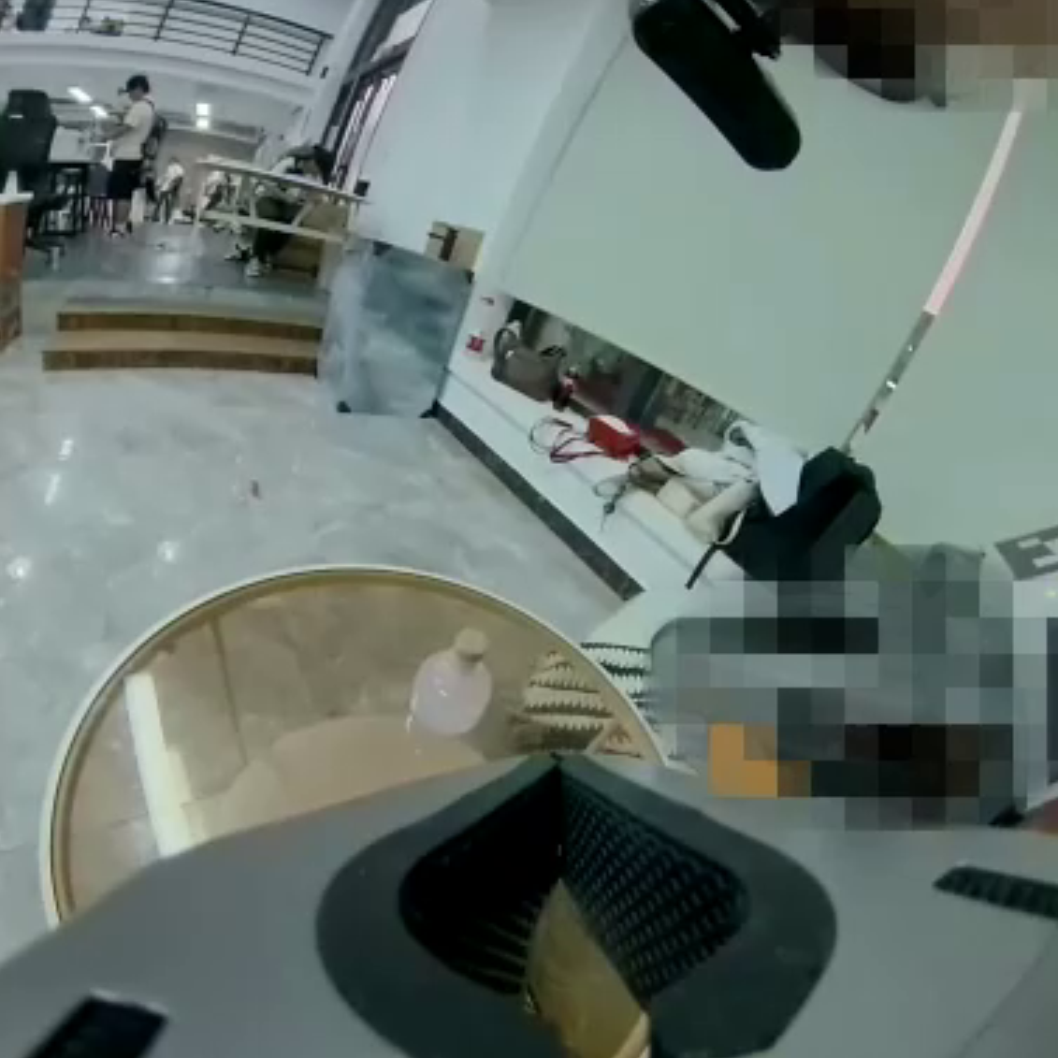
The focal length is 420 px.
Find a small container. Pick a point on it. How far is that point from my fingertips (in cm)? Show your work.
Where the fingertips would meet: pixel (581, 744), depth ≈ 11.0 cm
Small container: pixel (456, 677), depth ≈ 37.9 cm
Forward = object depth − fingertip depth = 37.9 − 11.0 = 26.9 cm
Right of the fingertips ≈ -9.7 cm
Down from the fingertips ≈ 6.6 cm
Straight-line distance = √(forward² + right² + down²) = √(26.9² + (-9.7)² + 6.6²) = 29.3 cm
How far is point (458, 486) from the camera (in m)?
1.720
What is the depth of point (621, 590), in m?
1.533
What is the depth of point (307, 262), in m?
2.899
